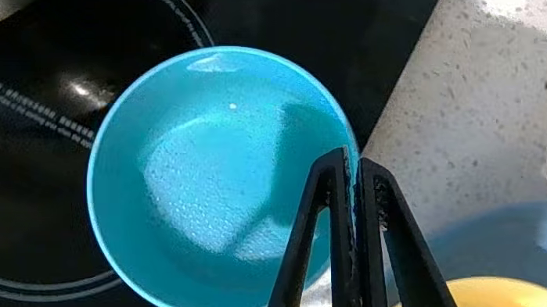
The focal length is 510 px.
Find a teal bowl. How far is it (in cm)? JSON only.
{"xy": [221, 126], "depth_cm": 19.8}
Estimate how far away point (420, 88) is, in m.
0.245
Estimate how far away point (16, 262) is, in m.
0.246
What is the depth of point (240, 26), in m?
0.253
